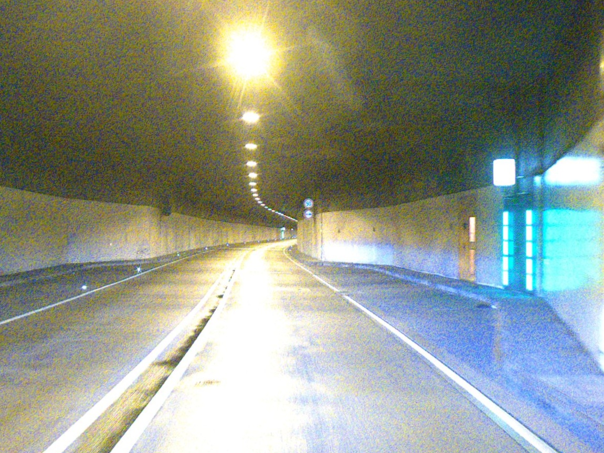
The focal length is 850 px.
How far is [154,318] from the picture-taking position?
51.1 feet

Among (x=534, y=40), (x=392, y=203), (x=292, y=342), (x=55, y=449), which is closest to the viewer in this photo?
(x=55, y=449)

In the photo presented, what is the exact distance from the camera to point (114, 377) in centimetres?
913

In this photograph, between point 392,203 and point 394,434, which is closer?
point 394,434

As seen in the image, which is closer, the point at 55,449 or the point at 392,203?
the point at 55,449

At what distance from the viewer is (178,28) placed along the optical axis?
48.7 feet

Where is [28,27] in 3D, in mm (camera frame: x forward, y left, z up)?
(14829, 4748, 3295)

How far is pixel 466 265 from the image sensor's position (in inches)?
1001

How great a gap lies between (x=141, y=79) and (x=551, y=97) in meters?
9.27

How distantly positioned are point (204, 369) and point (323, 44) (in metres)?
8.19

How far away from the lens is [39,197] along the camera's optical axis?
3256 cm

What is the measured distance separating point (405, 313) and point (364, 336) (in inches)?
156

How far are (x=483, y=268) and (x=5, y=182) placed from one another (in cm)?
1566

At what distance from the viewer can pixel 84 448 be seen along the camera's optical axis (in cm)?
620

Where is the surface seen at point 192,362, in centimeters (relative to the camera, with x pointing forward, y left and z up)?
(1018, 131, -156)

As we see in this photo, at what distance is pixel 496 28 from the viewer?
1468cm

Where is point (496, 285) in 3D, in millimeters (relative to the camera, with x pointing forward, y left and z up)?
(20788, -4797, -1378)

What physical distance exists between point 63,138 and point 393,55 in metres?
19.6

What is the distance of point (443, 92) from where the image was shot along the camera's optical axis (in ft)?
69.9

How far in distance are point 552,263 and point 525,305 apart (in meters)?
2.17

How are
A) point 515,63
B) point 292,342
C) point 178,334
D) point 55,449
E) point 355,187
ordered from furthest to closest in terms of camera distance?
point 355,187
point 515,63
point 178,334
point 292,342
point 55,449

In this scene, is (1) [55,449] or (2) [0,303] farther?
(2) [0,303]

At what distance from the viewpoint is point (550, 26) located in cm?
1453
